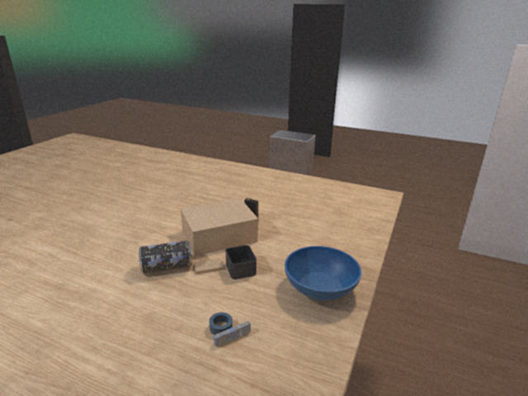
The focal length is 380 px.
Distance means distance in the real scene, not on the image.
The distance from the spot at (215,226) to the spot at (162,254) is 15.6 cm.
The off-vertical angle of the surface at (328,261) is 37°.
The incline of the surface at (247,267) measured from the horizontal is 90°.
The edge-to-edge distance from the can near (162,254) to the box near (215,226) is 1.2 cm.
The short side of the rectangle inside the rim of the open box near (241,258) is 5.9 cm.
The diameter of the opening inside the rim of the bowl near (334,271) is 16.6 cm.
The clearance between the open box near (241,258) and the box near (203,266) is 1.0 cm.
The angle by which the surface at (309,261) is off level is 50°.
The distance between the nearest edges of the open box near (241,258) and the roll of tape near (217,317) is 13.3 cm.
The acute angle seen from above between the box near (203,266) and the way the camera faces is 73°.
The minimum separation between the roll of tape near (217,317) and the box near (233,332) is 0.7 cm.
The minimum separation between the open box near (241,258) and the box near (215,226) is 6.0 cm.
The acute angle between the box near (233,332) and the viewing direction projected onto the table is 58°.
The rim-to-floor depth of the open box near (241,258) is 4.2 cm.
